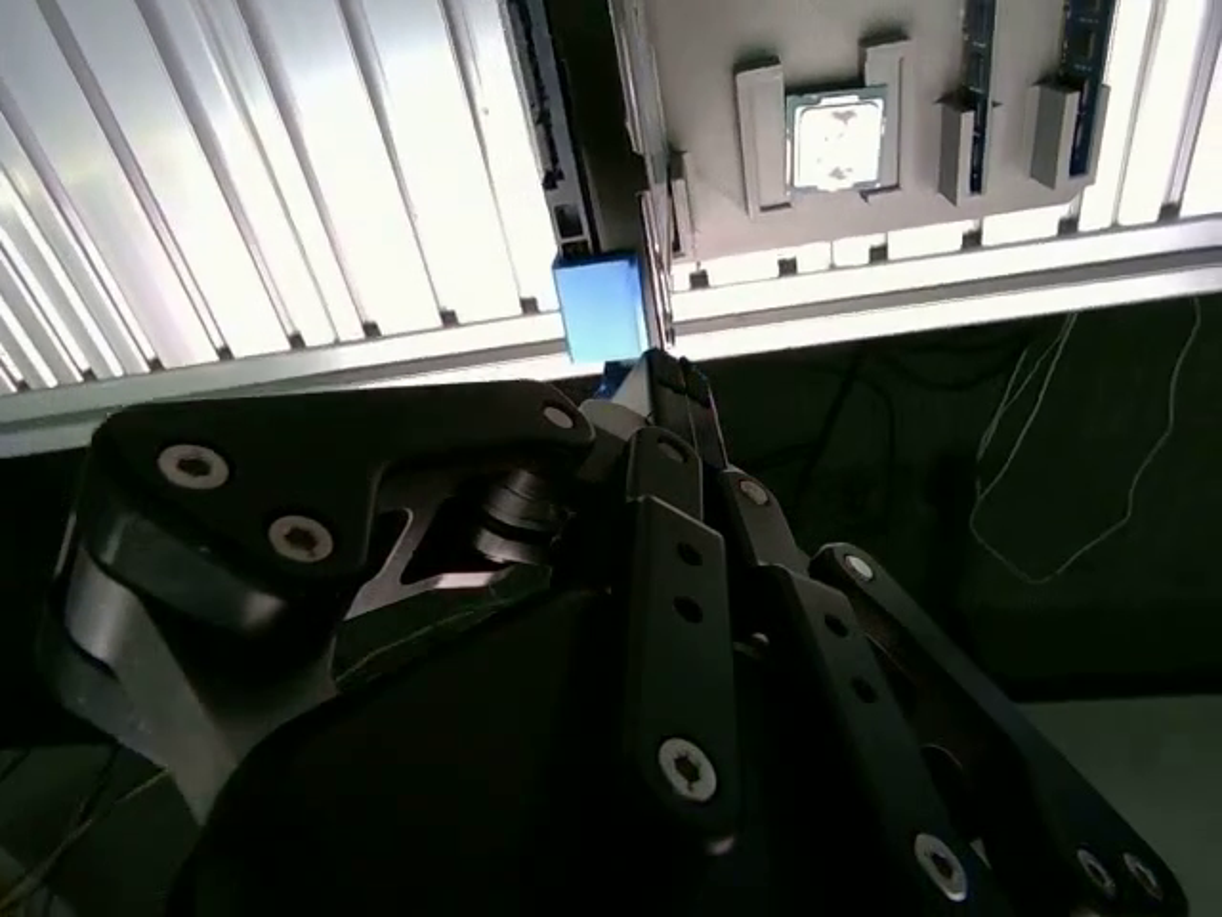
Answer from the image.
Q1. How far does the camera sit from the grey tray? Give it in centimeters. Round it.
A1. About 30 centimetres.

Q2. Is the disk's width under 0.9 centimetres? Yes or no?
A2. No.

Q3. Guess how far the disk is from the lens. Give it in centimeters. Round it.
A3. The camera is 18 centimetres from the disk.

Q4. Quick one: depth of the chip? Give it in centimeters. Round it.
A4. Roughly 29 centimetres.

